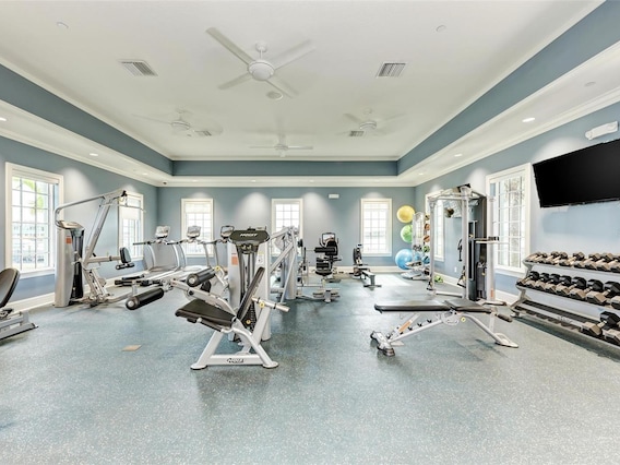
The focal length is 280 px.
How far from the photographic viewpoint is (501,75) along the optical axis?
3538mm

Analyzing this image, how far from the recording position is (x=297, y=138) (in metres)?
5.97

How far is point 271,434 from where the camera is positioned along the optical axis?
167 cm

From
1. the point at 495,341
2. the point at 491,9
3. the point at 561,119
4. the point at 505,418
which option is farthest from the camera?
the point at 561,119

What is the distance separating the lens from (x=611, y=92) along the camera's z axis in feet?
9.95

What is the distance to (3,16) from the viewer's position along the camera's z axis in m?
2.54

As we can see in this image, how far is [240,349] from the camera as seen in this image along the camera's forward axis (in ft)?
9.44

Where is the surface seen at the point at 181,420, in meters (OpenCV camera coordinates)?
(-0.82, 1.20, 1.79)

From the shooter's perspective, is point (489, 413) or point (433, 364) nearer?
point (489, 413)

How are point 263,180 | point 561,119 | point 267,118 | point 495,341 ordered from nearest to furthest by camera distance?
1. point 495,341
2. point 561,119
3. point 267,118
4. point 263,180

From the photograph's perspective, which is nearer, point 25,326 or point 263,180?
point 25,326

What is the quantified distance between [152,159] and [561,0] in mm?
7009

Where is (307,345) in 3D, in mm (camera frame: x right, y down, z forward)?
(-33, 1191, 2975)

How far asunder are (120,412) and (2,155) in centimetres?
440

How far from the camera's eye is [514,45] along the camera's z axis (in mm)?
2983

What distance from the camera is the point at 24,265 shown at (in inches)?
173

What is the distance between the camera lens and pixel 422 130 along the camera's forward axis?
18.2 ft

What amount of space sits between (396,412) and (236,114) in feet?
15.2

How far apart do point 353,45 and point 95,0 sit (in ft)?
7.74

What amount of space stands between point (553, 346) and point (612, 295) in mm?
741

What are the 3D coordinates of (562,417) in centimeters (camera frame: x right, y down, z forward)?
(162, 118, 182)

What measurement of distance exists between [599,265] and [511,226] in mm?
2151

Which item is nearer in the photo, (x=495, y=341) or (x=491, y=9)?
(x=491, y=9)
